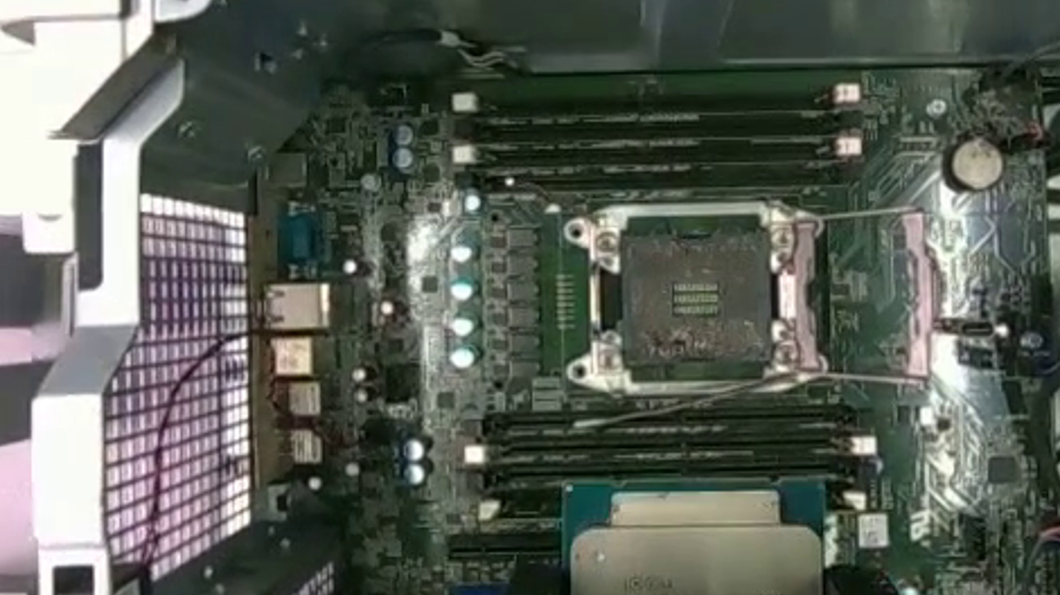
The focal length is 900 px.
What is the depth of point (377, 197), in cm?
36.0
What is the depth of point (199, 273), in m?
0.284
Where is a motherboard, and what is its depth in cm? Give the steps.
Location: (546, 282)
Opposite edges: (269, 382), (1027, 382)
Apparent size = 1027 - 269 = 758 px
True size: about 29.6 cm
Depth = focal length * true size / apparent size = 900 * 29.6 / 758 = 35.1 cm
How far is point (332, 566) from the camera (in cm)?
34.2
